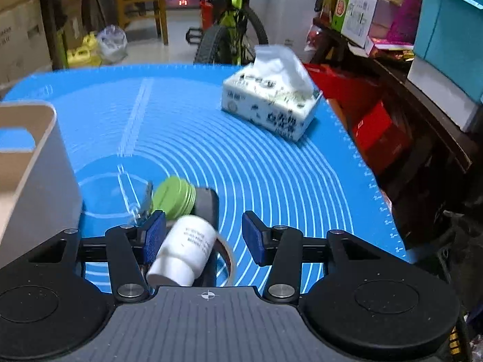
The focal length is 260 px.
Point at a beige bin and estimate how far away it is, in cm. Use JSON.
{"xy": [1, 202], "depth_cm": 24.3}
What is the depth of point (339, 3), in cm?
78.9
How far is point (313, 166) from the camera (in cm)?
31.6
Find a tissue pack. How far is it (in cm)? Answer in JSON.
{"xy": [282, 109], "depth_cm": 33.0}
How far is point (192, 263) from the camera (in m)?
0.170
